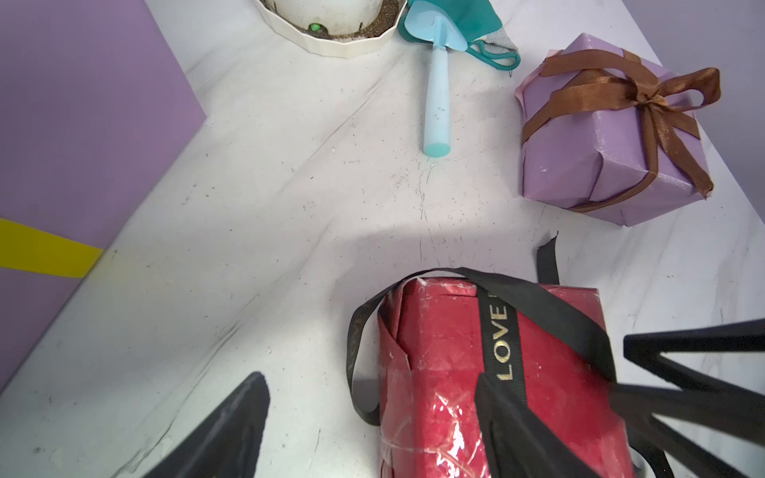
How far ahead of your fingertips is the pale blue cylindrical handle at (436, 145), counting only the way the gripper faces?
(1) 198 mm
(2) 122 mm
1
what's the in-plane offset to the pale blue cylindrical handle from the tool tip's line
(1) 57 mm right; 45 mm up
(2) 57 mm left; 45 mm up
(3) 57 mm left; 45 mm down
(4) 57 mm right; 45 mm down
1
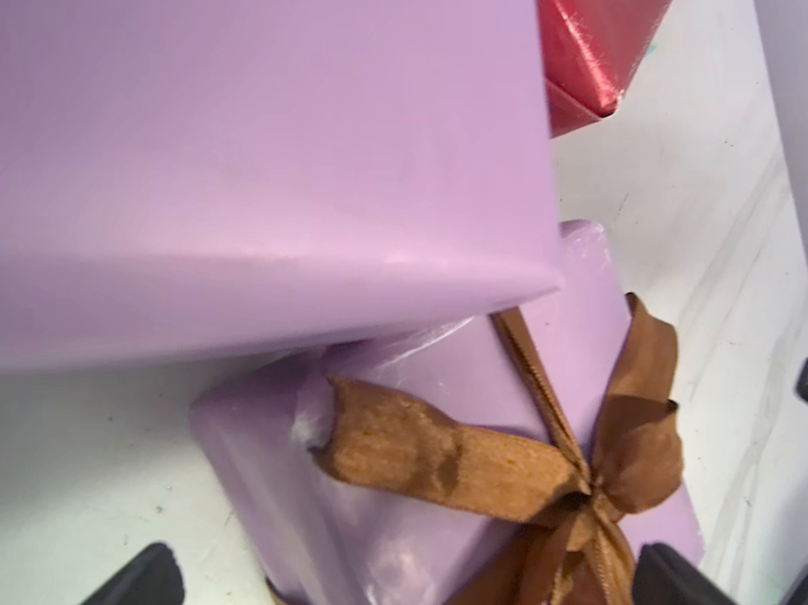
How far ahead of your fingertips is the brown ribbon, counting only the way the gripper faces?
(1) 44 mm
(2) 12 mm
(3) 84 mm
(4) 23 mm
4
what's the in-plane offset to the brown ribbon from the tool tip's line
Give it in millimeters.
4 mm left; 8 mm up.
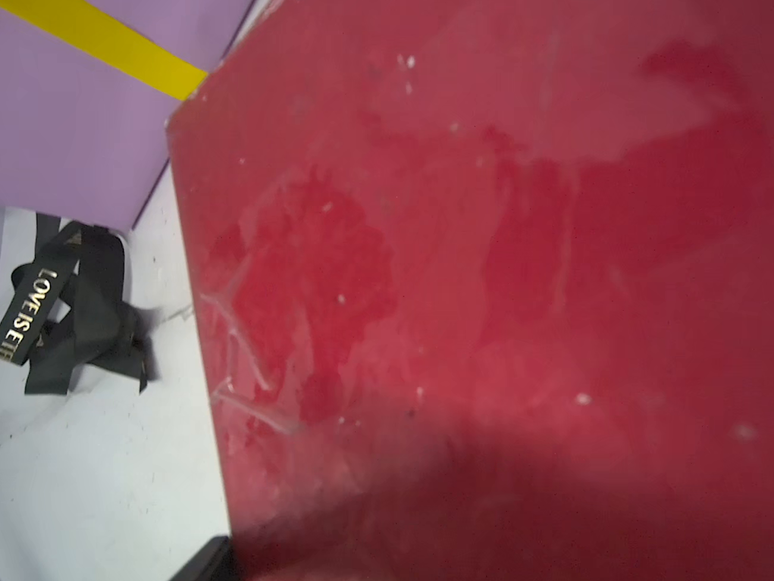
How far ahead of your fingertips is the black ribbon, counting only the way the gripper faces?
(1) 183 mm
(2) 387 mm
1
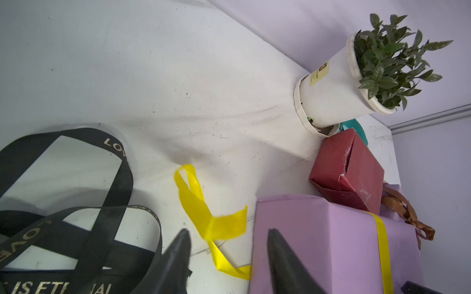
How far ahead of your fingertips is the yellow bow at (223, 228), counting only the way the gripper faces?
(1) 239 mm
(2) 112 mm
(3) 164 mm
2
